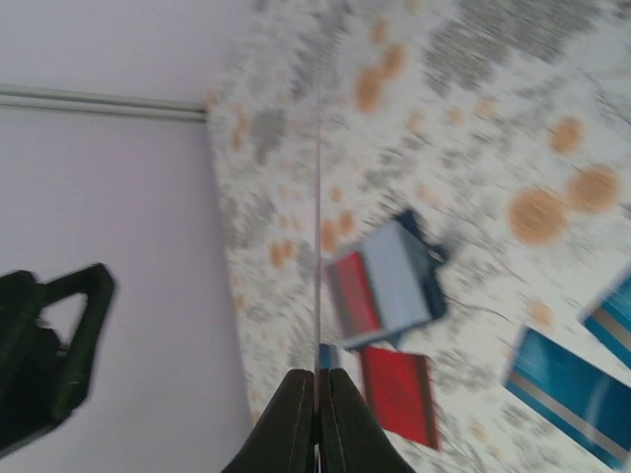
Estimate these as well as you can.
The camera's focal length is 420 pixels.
Who is nearer to the camera, the spot at (617, 380) or the spot at (504, 62)?
The spot at (617, 380)
Nearer to camera: the spot at (103, 239), or the spot at (308, 61)?
The spot at (308, 61)
Tell me the distance between the camera and the spot at (61, 51). Report lengths in inches.
~25.9 in
How far from the camera would you say the spot at (409, 178) is? Report lengths in inches.
~15.3 in
Find the distance between the spot at (180, 185) and the camera. Report lengths in inches.
~33.1 in
I'm wondering how far the spot at (617, 380) is from the spot at (308, 61). Report lengths in inches.
~17.9 in
